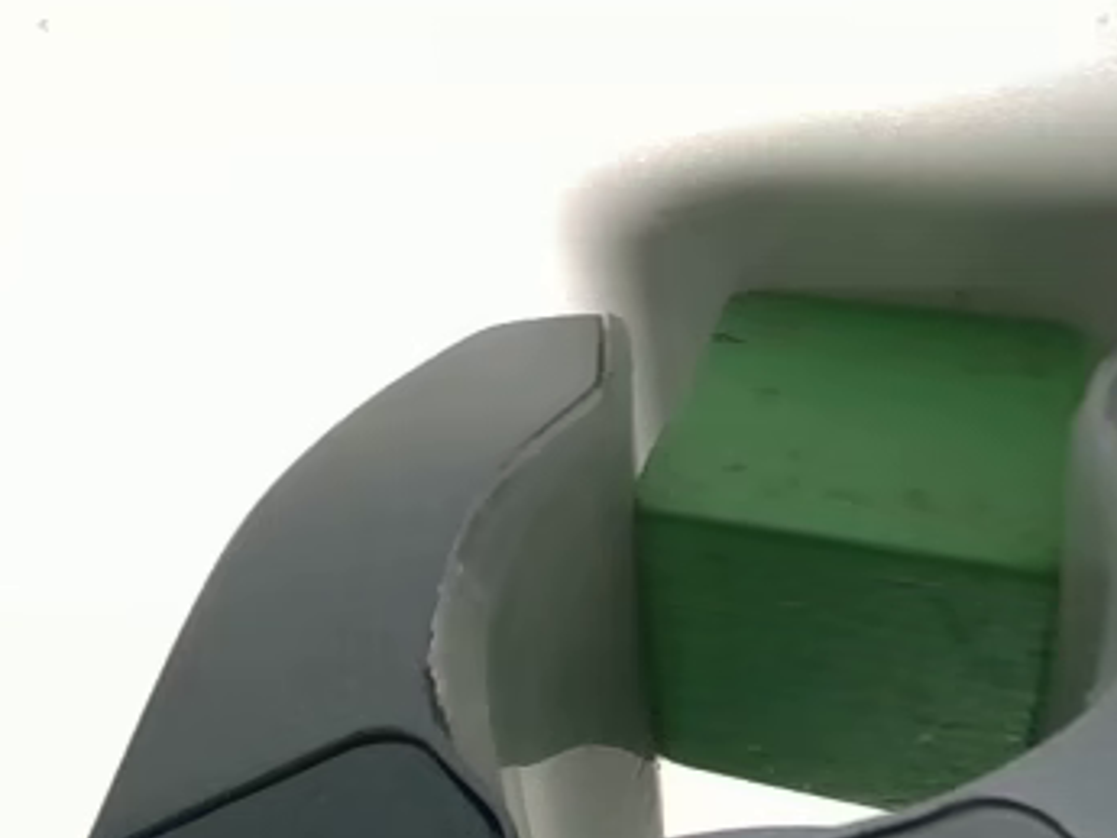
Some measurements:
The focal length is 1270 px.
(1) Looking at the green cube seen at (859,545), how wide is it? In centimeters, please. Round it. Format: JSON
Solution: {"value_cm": 4}
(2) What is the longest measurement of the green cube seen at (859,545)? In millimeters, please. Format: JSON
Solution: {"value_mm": 53}
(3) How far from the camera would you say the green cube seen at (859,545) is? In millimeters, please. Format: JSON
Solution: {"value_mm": 108}
